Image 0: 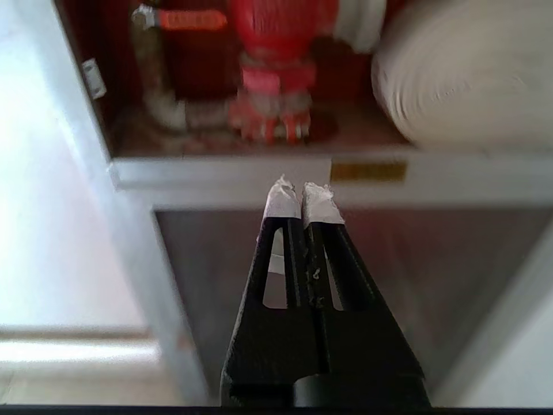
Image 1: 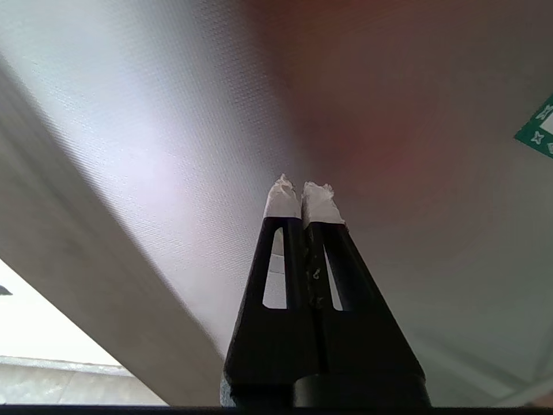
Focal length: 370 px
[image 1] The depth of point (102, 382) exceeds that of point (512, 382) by 878mm.
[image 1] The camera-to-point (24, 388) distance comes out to 1649mm.
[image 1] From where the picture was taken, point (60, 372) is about 1658mm away.
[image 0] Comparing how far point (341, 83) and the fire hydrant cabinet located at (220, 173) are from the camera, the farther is point (341, 83).
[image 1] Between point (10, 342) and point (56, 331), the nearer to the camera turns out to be point (56, 331).
